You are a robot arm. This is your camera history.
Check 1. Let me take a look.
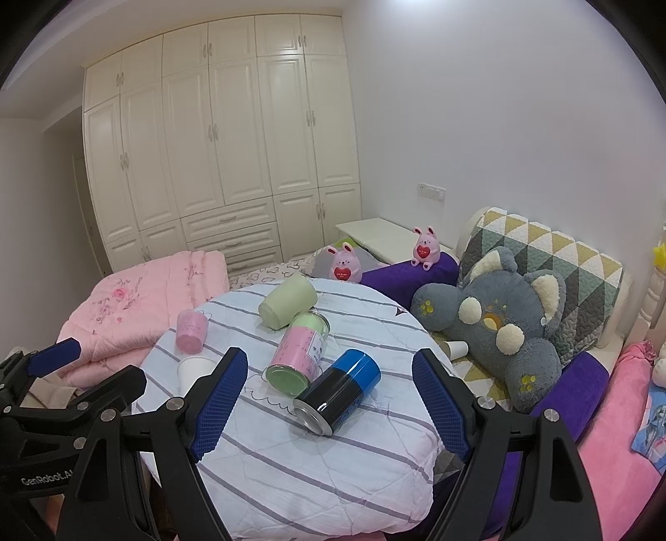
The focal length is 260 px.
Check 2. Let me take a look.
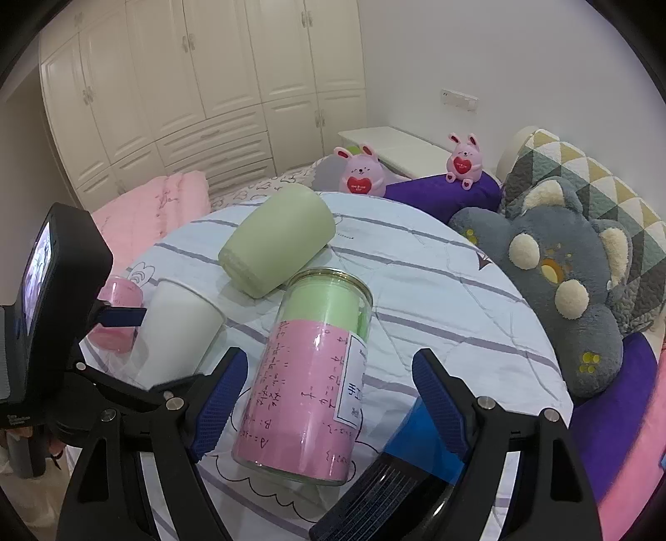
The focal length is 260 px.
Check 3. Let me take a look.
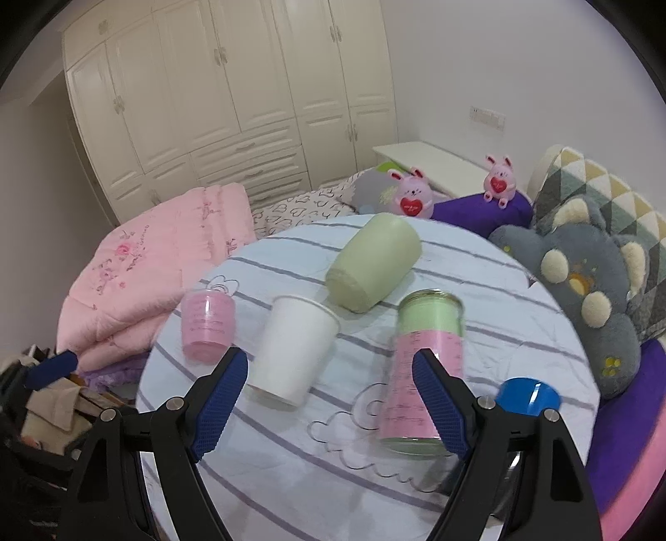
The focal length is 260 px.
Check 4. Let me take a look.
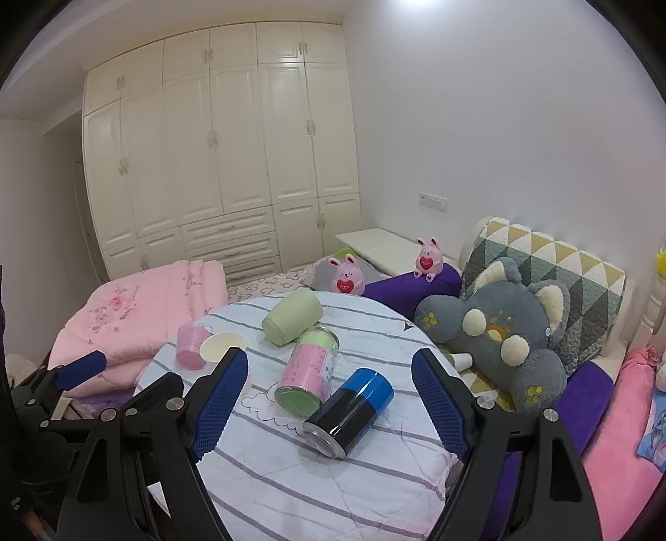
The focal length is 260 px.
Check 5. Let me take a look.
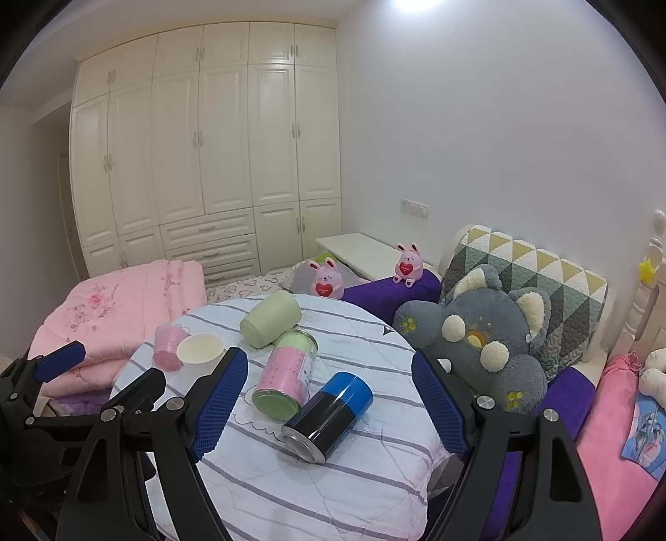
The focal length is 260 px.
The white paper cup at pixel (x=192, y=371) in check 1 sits 0.31 m from the camera.
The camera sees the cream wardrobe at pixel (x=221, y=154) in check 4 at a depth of 1.65 m.
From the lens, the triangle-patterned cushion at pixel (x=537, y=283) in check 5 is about 0.64 m away.
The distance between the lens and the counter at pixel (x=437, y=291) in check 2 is 0.23 m.
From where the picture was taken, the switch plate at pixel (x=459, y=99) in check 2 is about 0.86 m away.
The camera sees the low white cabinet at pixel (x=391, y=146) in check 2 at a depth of 1.19 m.
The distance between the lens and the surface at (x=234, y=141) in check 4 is 1.65 m.
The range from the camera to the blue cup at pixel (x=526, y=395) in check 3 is 0.13 m.
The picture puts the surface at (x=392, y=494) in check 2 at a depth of 0.08 m.
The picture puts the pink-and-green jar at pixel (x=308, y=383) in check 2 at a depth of 0.12 m.
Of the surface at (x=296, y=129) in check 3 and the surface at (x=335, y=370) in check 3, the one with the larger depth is the surface at (x=296, y=129) in check 3.
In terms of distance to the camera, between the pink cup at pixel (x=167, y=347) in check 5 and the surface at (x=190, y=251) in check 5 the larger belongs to the surface at (x=190, y=251) in check 5.
